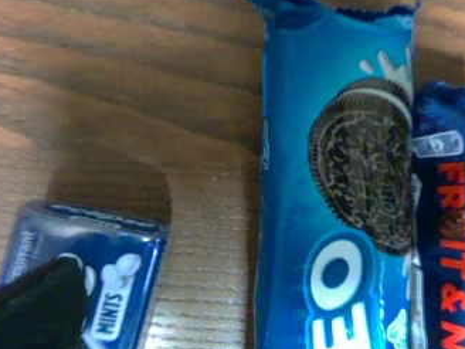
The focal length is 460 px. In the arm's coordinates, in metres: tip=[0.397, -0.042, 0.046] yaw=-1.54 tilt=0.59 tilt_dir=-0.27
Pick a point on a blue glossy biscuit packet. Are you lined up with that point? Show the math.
Blue glossy biscuit packet: pixel (336, 219)
Where the gripper would land: (280, 264)
Error right in the image: about 0.013 m
Error up in the image: about 0.012 m
Image right, in the arm's axes = (cos(yaw), sin(yaw)) = (cos(-1.54), sin(-1.54)) = (0.031, -1.000)
Image up, in the arm's axes = (-sin(yaw), cos(yaw)) = (1.000, 0.031)
Move = error right * image right + error up * image up = 0.013 * (0.031, -1.000) + 0.012 * (1.000, 0.031) = (0.012, -0.013) m
Goal = tip + move = (0.397, -0.042) + (0.012, -0.013) = (0.409, -0.055) m
Distance to move = sqrt(0.012^2 + (-0.013)^2) = 0.018 m
Lined up (within 0.02 m)? 0.018 < 0.02, so yes
